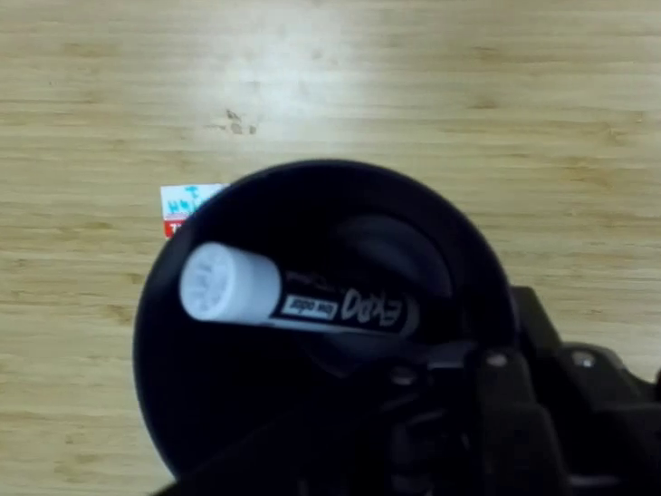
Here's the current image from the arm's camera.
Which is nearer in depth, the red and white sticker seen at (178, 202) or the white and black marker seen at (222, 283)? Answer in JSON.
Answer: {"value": "white and black marker"}
